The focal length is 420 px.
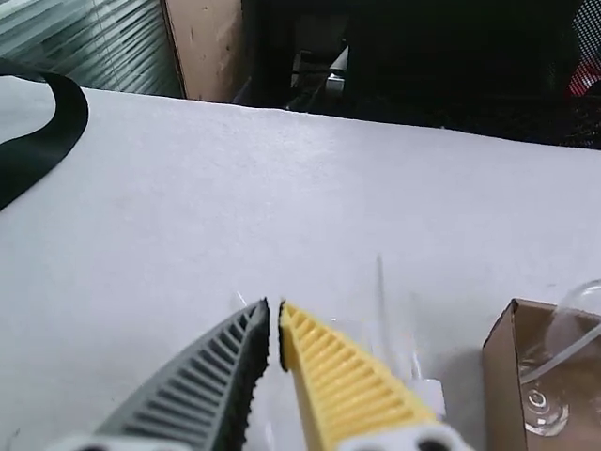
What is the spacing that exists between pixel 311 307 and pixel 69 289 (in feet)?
0.539

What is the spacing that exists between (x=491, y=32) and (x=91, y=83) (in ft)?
2.371

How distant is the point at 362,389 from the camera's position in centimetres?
9.4

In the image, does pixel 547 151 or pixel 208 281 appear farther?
pixel 547 151

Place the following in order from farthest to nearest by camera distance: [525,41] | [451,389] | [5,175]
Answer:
[525,41] → [5,175] → [451,389]

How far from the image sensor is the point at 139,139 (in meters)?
0.414

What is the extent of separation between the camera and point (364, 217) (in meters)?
0.345

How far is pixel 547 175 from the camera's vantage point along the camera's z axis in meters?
0.385

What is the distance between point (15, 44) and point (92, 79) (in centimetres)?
17.3

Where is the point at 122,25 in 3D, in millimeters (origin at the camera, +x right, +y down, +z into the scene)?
(-368, -413, 877)

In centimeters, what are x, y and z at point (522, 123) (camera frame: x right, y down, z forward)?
(31.7, -14.7, 61.0)

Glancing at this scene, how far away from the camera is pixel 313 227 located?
1.100ft

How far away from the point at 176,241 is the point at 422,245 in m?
0.188

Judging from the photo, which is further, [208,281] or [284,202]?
[284,202]

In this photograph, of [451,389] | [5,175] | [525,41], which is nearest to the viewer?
[451,389]

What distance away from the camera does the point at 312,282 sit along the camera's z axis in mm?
298

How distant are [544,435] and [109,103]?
476mm

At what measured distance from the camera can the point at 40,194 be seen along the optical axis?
13.95 inches

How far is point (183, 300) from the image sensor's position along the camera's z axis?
0.285m

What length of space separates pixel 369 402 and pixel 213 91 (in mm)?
1186

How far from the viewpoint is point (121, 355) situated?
0.256m

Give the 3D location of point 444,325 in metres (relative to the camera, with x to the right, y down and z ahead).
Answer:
(0.093, 0.064, 0.276)

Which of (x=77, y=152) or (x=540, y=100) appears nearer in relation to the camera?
(x=77, y=152)
